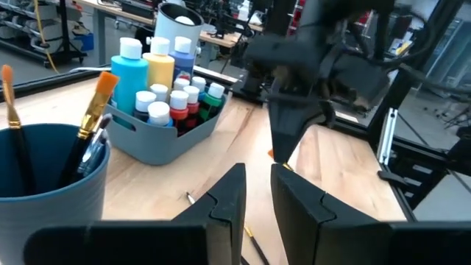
Input: From the camera's view, which side of the gripper is the paintbrush at [17, 133] not on, left or right?
Output: right
Input: Which of the cup at [69, 205] or the paintbrush at [17, 133] sits with a smaller gap to the image's lower border?
Output: the cup
Input: Would a person facing the camera need to reach to their right to get the cup at [69, 205]?
Output: yes
